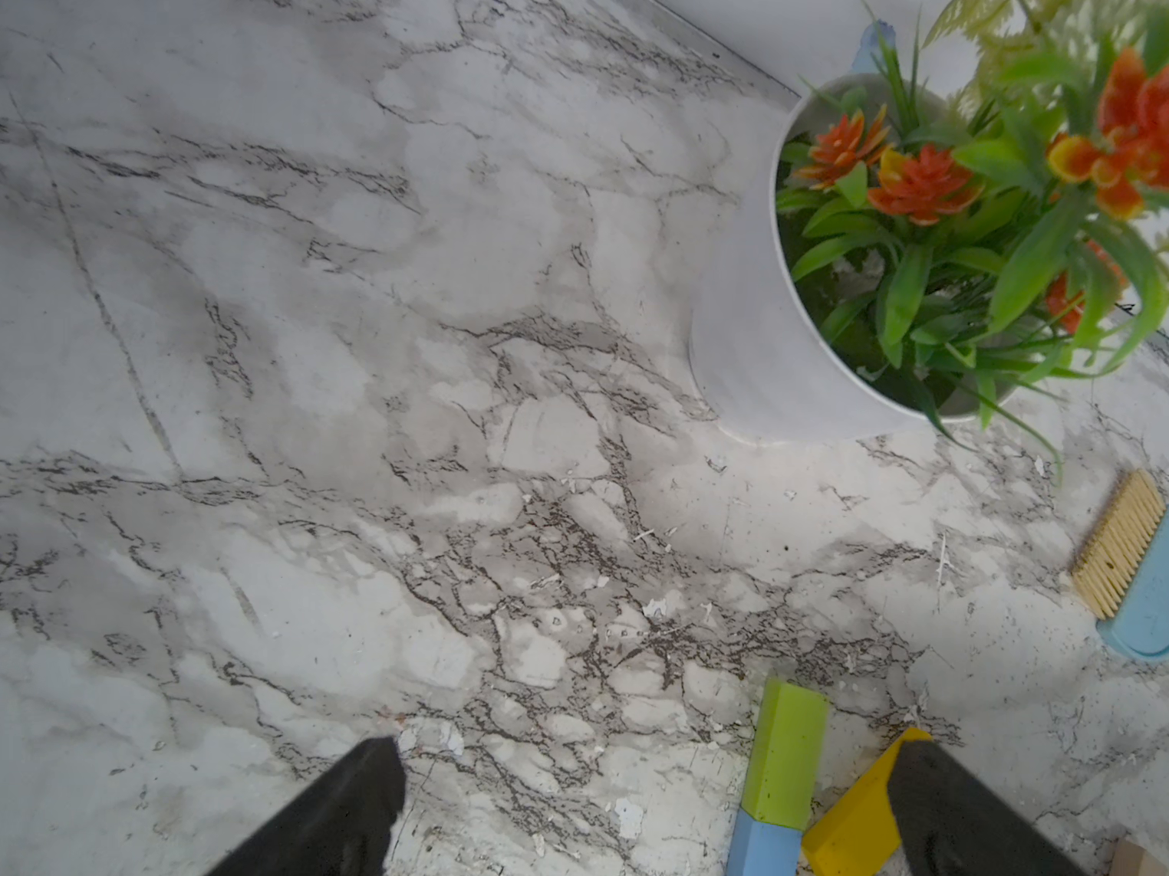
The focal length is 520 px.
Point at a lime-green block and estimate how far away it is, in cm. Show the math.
Pixel: (791, 720)
Opposite edges: (753, 748), (819, 760)
Size in pixels = √((819 - 753)² + (760 - 748)²) = 67 px
Actual size ≈ 3.4 cm
Depth = focal length × actual size / size in pixels = 520 × 3.4 / 67 = 26.4 cm
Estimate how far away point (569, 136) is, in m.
0.284
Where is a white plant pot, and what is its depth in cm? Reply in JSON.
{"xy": [781, 391], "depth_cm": 20.6}
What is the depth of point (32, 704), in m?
0.183
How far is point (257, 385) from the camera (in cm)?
21.9
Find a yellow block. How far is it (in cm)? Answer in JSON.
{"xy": [852, 841], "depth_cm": 26.0}
